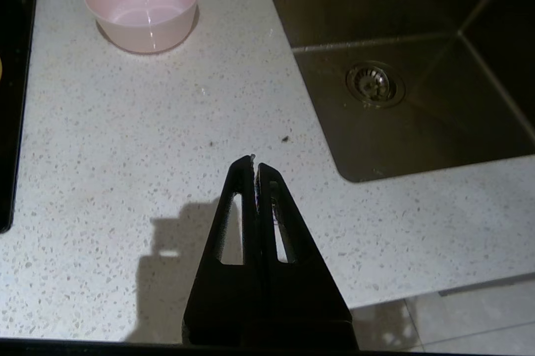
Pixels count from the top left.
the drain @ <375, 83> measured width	12 centimetres
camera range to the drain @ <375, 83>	66 centimetres
